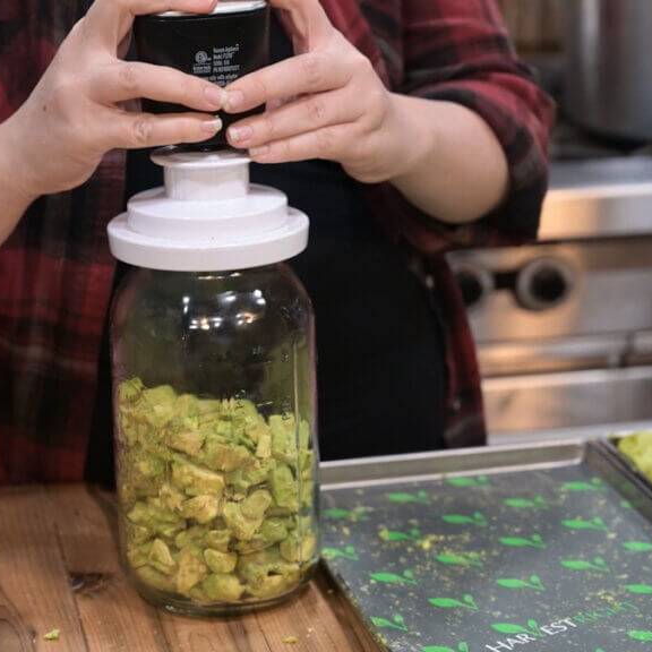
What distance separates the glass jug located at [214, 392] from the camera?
127.7 centimetres.
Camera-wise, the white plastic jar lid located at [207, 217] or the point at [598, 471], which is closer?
The white plastic jar lid located at [207, 217].
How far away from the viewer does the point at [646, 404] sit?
211.5 centimetres.
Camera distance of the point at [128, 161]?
150.5 centimetres.
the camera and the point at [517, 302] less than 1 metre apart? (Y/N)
N.
